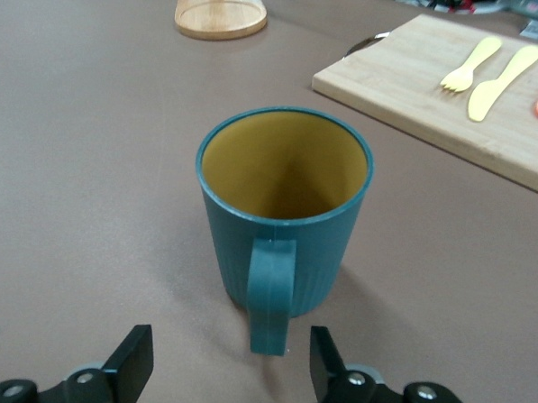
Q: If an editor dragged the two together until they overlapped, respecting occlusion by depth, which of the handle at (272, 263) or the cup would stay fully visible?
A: The handle
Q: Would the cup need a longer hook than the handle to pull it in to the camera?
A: Yes
